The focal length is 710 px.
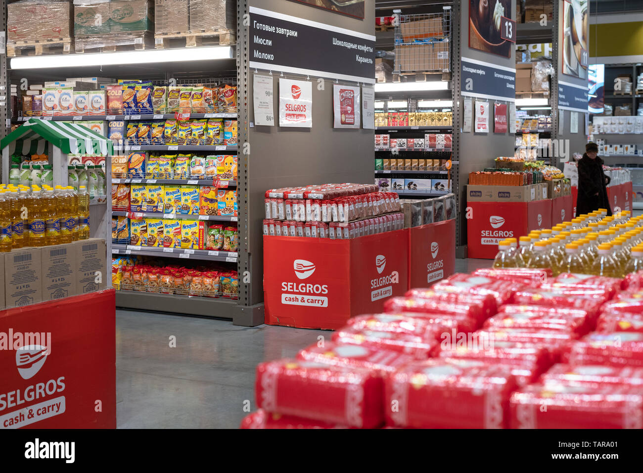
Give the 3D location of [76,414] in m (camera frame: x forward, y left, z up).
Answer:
(3.40, 1.18, -0.86)

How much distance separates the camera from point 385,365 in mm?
1473

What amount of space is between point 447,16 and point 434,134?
1.60 meters

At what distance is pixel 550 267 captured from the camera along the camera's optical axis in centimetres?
262

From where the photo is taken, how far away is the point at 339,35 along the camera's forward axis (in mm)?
6910

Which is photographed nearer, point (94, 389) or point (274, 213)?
point (94, 389)

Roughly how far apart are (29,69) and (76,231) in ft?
13.9

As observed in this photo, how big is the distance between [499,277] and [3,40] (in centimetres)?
608

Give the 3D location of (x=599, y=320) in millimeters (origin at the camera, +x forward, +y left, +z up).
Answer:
(1774, -700, -212)

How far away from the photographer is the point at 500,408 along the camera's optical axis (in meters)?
1.30

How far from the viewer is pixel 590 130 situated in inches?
679

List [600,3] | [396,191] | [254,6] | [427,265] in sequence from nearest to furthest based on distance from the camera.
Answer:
[254,6] → [427,265] → [396,191] → [600,3]

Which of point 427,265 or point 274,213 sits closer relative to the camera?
point 274,213

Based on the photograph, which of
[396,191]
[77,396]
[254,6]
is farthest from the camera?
[396,191]

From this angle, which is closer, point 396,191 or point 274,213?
point 274,213

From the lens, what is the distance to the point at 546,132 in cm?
1262

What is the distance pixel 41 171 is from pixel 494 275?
289 centimetres

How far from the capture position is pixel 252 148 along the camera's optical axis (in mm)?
5949

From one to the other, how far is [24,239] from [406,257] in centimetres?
401

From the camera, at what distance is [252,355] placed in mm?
5141

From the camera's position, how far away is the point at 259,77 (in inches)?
235

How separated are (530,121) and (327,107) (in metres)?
6.59
